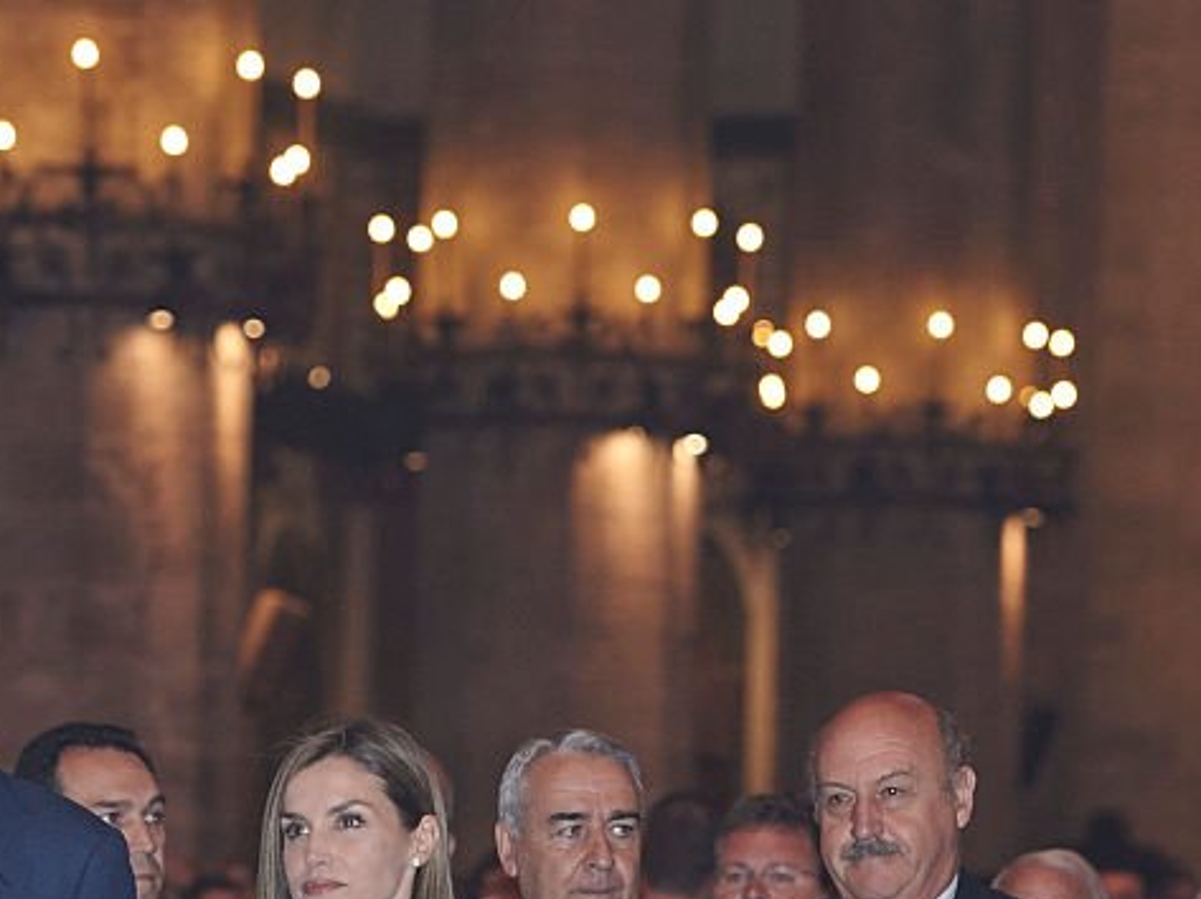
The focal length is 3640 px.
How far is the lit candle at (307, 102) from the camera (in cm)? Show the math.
Endpoints: (311, 68), (300, 143)
Real span ≈ 31.1 cm
Span in pixels = √((311 − 300)² + (143 − 68)²) = 76 px
Distance from the camera = focal length × real span ÷ span in pixels = 3640 × 31.1 ÷ 76 = 1489.5 cm
